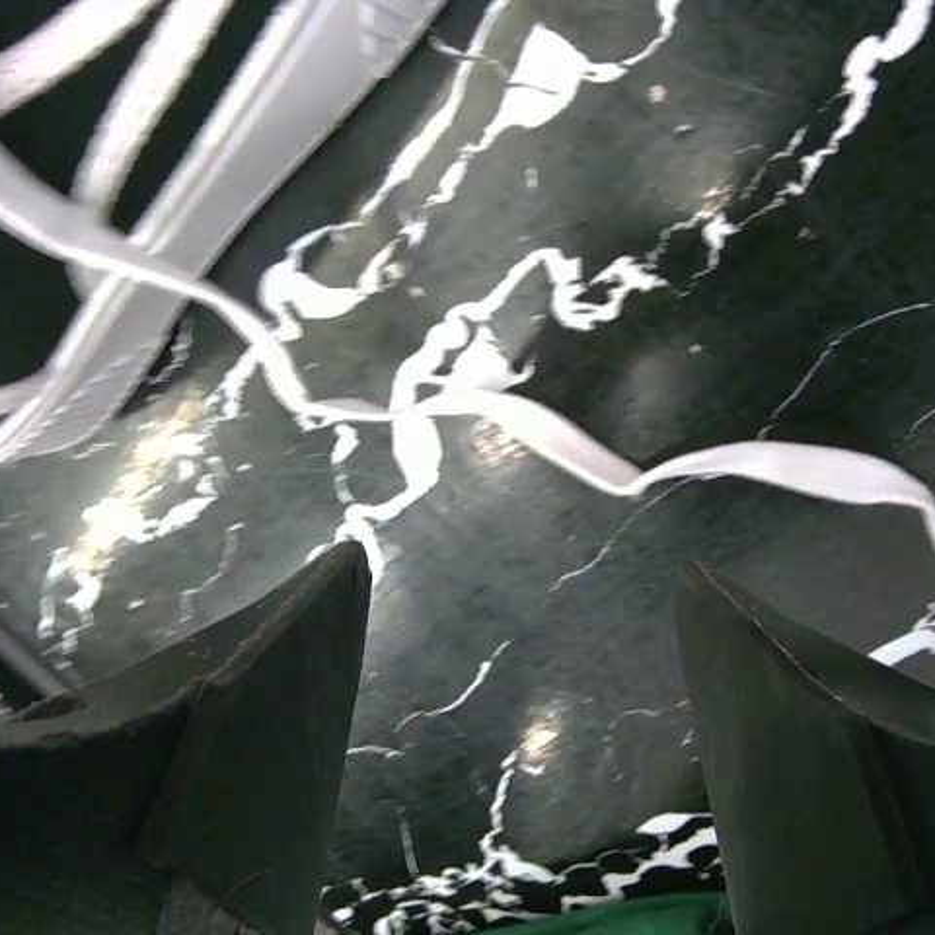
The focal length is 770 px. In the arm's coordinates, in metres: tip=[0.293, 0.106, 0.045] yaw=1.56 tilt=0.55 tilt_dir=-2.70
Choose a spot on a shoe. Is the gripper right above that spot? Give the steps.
Shoe: pixel (145, 121)
Where the gripper would land: (557, 496)
Gap right in the picture: about -0.060 m
Gap up in the picture: about 0.082 m
Picture right, in the arm's axes = (cos(yaw), sin(yaw)) = (cos(1.56), sin(1.56)) = (0.011, 1.000)
Picture up, in the arm's axes = (-sin(yaw), cos(yaw)) = (-1.000, 0.011)
Move = gap right * picture right + gap up * picture up = -0.060 * (0.011, 1.000) + 0.082 * (-1.000, 0.011) = (-0.083, -0.059) m
New position = tip + move = (0.293, 0.106) + (-0.083, -0.059) = (0.210, 0.047) m
Length of the move = sqrt((-0.083)^2 + (-0.059)^2) = 0.102 m
Lined up (within 0.02 m)? 0.102 >= 0.02, so no
